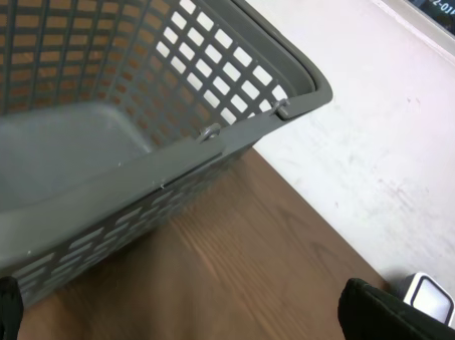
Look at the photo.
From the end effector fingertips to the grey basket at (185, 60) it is 40 centimeters.
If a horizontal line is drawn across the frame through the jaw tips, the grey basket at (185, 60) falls above it.
